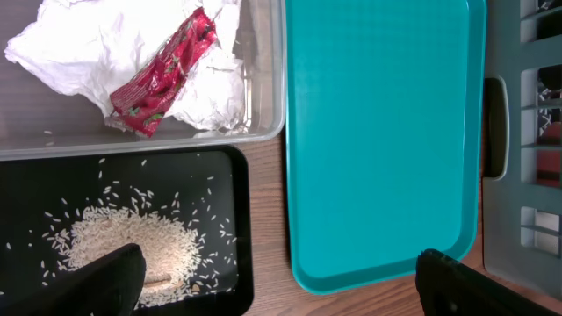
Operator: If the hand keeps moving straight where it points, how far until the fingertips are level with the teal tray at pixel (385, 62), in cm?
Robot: 32.0 centimeters along the approach axis.
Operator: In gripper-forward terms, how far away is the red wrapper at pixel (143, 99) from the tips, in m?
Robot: Estimated 0.166 meters.
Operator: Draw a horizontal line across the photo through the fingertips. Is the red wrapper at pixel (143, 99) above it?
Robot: Yes.
